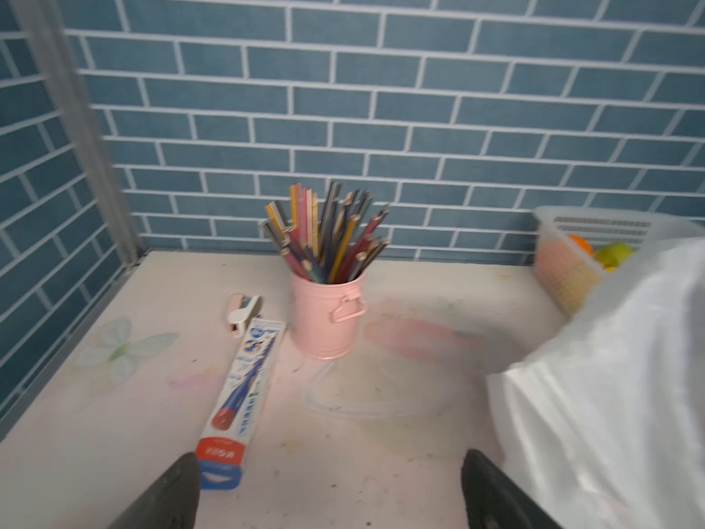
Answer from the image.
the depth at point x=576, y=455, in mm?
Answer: 169 mm
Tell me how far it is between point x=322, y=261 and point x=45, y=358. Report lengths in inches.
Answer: 16.6 in
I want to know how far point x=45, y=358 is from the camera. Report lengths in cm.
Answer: 38.5 cm
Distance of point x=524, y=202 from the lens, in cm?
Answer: 57.3 cm
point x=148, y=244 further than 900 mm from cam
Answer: No
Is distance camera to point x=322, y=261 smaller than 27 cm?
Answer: No
